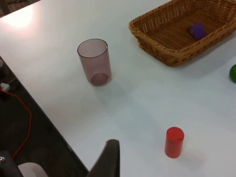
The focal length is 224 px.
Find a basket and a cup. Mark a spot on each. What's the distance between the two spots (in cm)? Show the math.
Basket: at (162, 51), depth: about 52.1 cm
Cup: at (94, 61), depth: about 48.9 cm
Difference in the image plane: about 15.7 cm
Depth difference = 52.1 - 48.9 = 3.2 cm
Distance = sqrt(difference in the image plane^2 + depth difference^2) = sqrt(15.7^2 + 3.2^2) = 16.0 cm
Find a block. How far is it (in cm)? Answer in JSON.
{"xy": [197, 31], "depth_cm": 61.2}
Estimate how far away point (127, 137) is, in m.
0.449
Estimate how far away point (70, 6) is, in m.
0.849
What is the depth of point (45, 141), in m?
1.392
